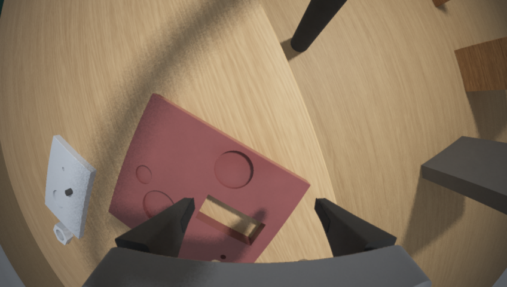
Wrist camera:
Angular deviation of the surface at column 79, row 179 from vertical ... 90°
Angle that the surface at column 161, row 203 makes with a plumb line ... 90°
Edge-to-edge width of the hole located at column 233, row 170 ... 4 centimeters
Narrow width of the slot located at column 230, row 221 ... 4 centimeters
